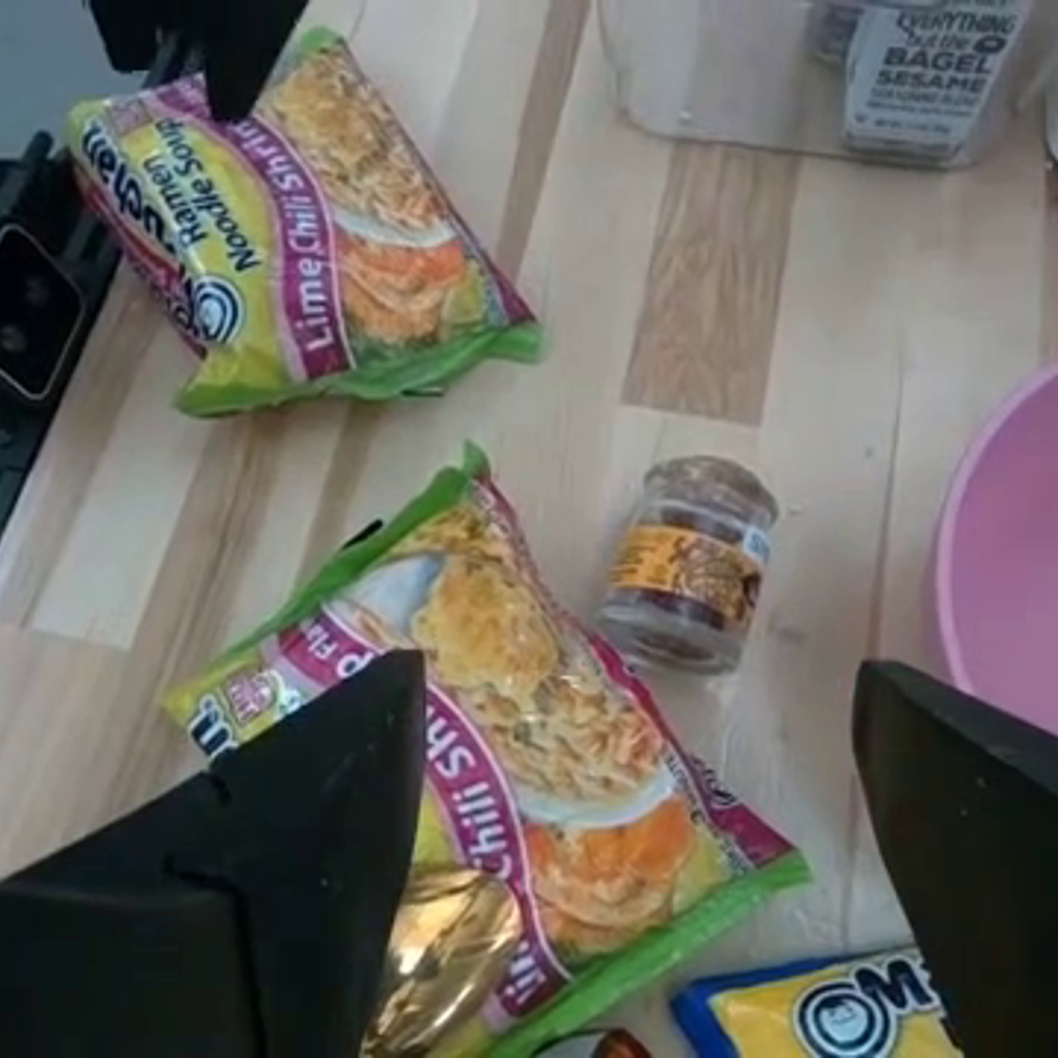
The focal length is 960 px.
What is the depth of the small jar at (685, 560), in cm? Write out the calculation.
Actual size ≈ 4.0 cm
Opposite edges: (619, 542), (761, 581)
Size in pixels = √((761 - 619)² + (581 - 542)²) = 147 px
Distance from the camera = focal length × actual size / size in pixels = 960 × 4.0 / 147 = 26.1 cm
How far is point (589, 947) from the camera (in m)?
0.23
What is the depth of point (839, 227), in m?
0.34
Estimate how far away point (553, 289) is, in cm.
33.0
